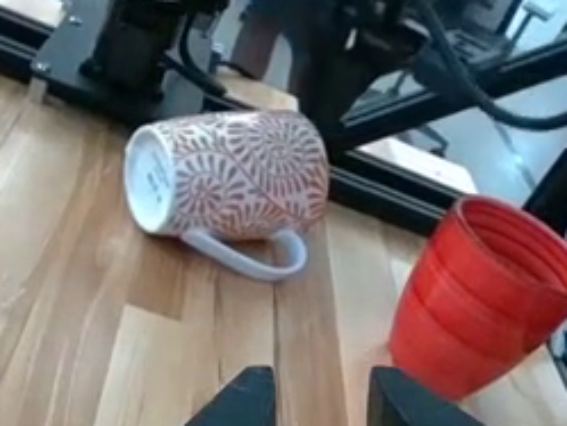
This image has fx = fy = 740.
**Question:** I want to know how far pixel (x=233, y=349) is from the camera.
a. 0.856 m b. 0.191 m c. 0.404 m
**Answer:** c. 0.404 m

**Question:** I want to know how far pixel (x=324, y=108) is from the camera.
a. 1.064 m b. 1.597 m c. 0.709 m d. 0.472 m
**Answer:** d. 0.472 m

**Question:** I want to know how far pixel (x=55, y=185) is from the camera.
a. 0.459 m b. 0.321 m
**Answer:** a. 0.459 m

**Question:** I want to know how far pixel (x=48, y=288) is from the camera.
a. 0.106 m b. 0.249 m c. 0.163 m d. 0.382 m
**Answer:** d. 0.382 m

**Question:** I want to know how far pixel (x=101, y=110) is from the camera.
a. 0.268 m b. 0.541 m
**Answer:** b. 0.541 m

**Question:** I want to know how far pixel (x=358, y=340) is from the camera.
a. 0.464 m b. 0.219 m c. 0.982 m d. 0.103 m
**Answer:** a. 0.464 m

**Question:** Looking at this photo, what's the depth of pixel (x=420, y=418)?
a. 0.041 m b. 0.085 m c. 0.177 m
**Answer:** b. 0.085 m

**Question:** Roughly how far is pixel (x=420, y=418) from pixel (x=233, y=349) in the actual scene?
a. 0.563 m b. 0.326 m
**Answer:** b. 0.326 m

